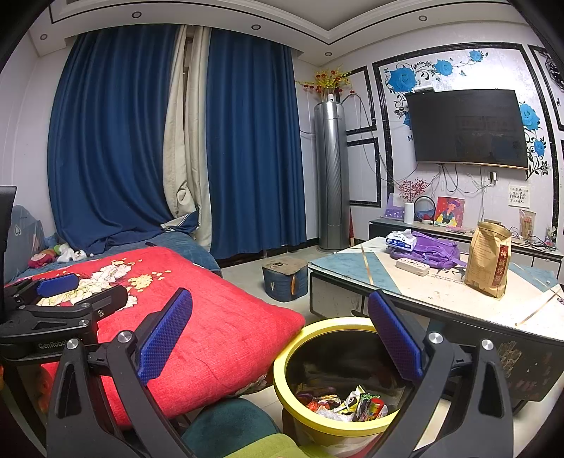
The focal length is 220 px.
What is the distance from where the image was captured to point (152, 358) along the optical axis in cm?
6.8

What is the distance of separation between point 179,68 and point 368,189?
244.8 centimetres

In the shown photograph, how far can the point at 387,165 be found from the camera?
6.916ft

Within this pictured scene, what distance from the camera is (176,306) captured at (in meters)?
0.10

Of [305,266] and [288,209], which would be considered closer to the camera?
[305,266]

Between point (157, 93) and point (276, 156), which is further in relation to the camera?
point (276, 156)

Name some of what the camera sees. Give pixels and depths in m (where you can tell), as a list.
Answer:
- yellow-rimmed trash bin [282,355]: 0.327 m
- tissue pack [399,240]: 0.971 m
- purple cloth [435,248]: 0.859 m
- brown paper bag [489,259]
- low coffee table [440,295]: 0.572 m
- small stool [283,278]: 1.430 m

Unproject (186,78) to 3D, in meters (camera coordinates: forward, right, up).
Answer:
(1.584, -0.927, 1.510)

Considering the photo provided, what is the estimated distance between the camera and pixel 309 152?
2.54 m

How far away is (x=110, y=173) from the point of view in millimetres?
1368

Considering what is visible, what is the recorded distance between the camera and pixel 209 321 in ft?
1.05

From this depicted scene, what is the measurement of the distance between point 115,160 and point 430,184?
2.90 meters

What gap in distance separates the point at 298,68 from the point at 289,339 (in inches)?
121.77

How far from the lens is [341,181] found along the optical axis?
2366 mm

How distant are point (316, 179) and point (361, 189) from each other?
58.3 cm

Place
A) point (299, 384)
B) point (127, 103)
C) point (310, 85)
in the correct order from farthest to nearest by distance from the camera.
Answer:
point (310, 85) → point (127, 103) → point (299, 384)

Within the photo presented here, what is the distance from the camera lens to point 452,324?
0.47 m

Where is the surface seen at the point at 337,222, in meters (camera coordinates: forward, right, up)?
(2.449, 0.666, 0.110)
